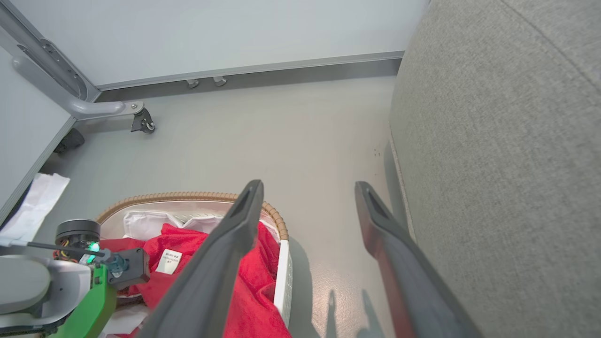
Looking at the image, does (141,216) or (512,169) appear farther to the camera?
(141,216)

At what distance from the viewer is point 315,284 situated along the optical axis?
396mm

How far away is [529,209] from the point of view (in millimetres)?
122

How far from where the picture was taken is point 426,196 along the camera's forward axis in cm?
23.3

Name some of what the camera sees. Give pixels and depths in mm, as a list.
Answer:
- caster [143,123]: 646 mm
- basket [188,196]: 338 mm
- seat [507,164]: 138 mm

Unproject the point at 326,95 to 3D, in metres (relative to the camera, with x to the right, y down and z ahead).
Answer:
(0.071, -0.251, 0.645)

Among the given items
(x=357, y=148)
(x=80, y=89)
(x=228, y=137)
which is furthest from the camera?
(x=80, y=89)

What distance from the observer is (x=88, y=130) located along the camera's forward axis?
0.740 metres

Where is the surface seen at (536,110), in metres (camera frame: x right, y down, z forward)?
(0.137, -0.044, 0.128)

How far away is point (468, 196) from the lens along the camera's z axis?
0.167 metres

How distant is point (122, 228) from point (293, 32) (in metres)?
0.546

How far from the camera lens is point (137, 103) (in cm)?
64.0

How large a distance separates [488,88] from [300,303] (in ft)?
1.225

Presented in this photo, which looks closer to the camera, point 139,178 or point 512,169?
point 512,169

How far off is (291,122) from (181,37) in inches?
13.86

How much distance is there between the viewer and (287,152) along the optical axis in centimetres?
55.8

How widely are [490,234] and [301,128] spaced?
496mm

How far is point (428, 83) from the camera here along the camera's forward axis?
23.2cm
